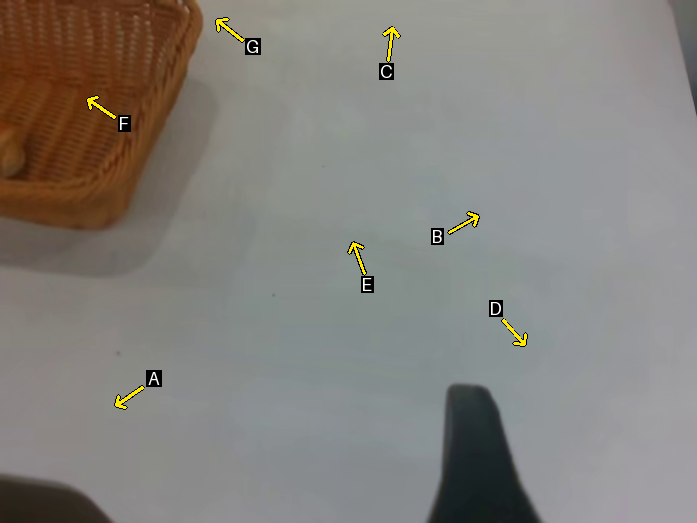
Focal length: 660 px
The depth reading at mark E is 49.9 centimeters.
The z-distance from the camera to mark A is 42.3 centimeters.
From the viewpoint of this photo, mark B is 52.1 centimeters away.
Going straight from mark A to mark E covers 20.0 centimeters.
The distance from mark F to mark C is 27.9 centimeters.
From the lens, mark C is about 62.3 centimeters away.
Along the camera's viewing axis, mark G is 60.8 centimeters out.
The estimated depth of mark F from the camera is 53.0 centimeters.
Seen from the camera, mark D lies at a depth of 46.8 centimeters.
